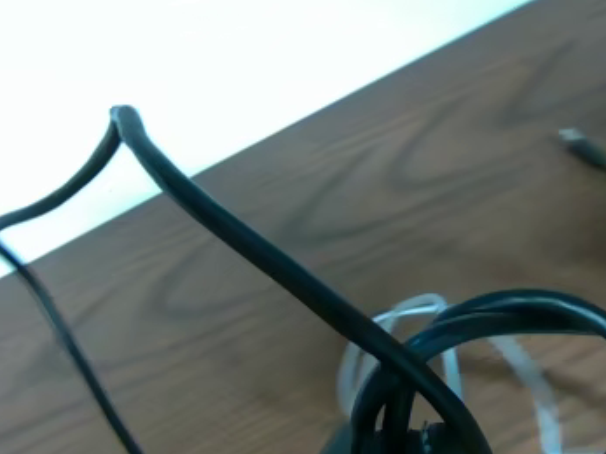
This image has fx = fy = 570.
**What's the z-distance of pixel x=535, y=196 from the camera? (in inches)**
Pixel x=535, y=196 sits about 15.5 in away.

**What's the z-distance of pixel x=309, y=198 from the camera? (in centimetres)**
Roughly 45.1 cm.

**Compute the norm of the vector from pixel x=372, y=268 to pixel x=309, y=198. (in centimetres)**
I get 8.4 cm.

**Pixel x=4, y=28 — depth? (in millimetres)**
Estimated at 365 mm.

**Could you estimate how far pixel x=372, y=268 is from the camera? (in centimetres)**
Pixel x=372, y=268 sits about 40.0 cm away.

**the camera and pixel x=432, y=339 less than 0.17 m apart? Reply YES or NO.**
YES

